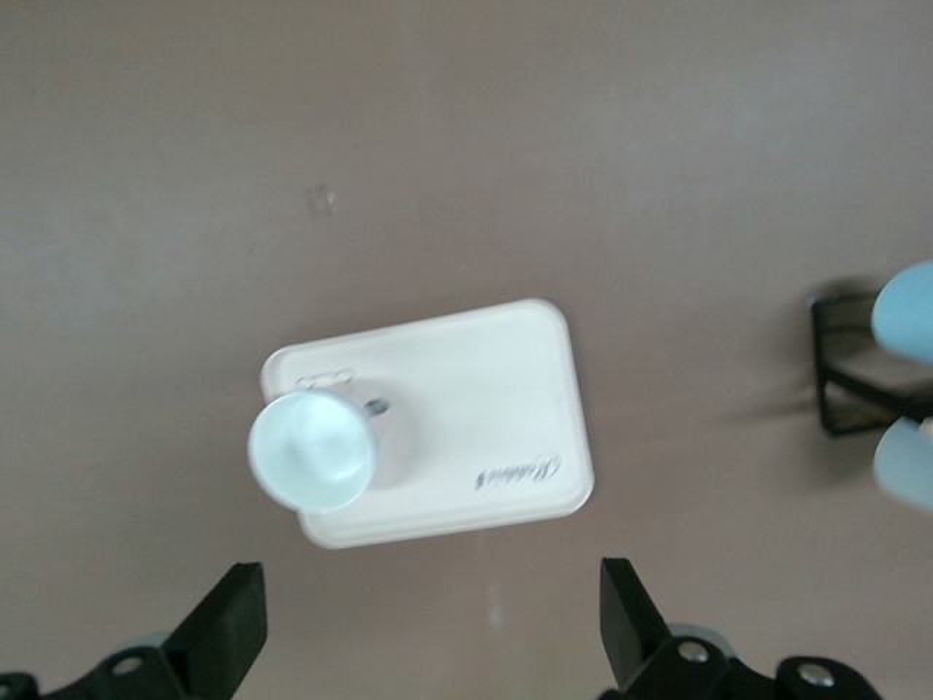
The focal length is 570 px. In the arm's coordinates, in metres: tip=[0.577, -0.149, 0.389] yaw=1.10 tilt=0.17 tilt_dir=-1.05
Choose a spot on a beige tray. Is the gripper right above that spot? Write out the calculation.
Beige tray: at (496, 394)
Where the gripper would land: (498, 326)
Offset right in the image ≈ -0.003 m
Offset up in the image ≈ -0.068 m
Image right, in the arm's axes = (cos(yaw), sin(yaw)) = (cos(1.10), sin(1.10)) = (0.454, 0.891)
Image up, in the arm's axes = (-sin(yaw), cos(yaw)) = (-0.891, 0.454)
Move = offset right * image right + offset up * image up = -0.003 * (0.454, 0.891) + (-0.068) * (-0.891, 0.454) = (0.059, -0.034) m
Goal = tip + move = (0.577, -0.149) + (0.059, -0.034) = (0.636, -0.183) m
Length of the move = sqrt(0.059^2 + (-0.034)^2) = 0.068 m
Lined up (within 0.02 m)? 0.068 >= 0.02, so no
